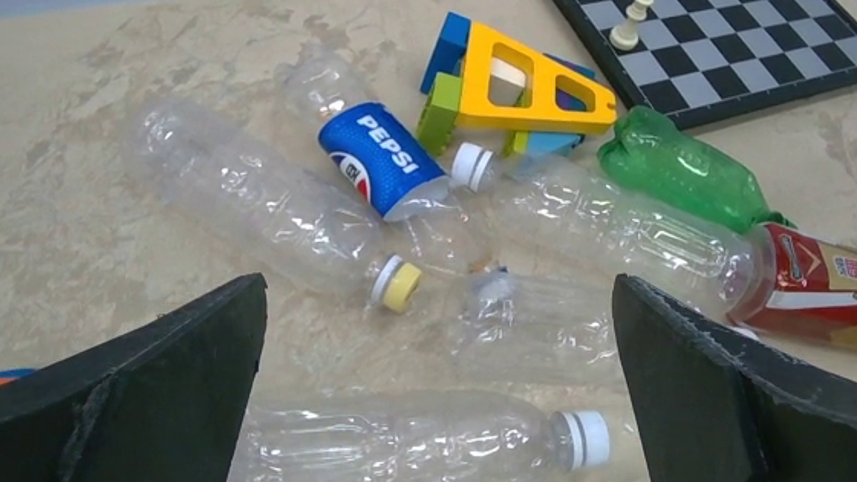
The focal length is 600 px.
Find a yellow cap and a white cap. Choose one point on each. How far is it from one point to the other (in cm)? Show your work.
Yellow cap: at (404, 280), depth ≈ 36.3 cm
White cap: at (588, 426), depth ≈ 33.2 cm
Gap across the image ≈ 13.1 cm
Depth gap = 36.3 - 33.2 = 3.1 cm
Straight-line distance = √(gap across the image² + depth gap²) = √(13.1² + 3.1²) = 13.5 cm
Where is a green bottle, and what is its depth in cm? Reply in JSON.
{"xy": [649, 158], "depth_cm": 42.9}
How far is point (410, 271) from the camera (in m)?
0.368
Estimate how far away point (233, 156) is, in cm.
37.2
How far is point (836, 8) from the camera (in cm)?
63.4
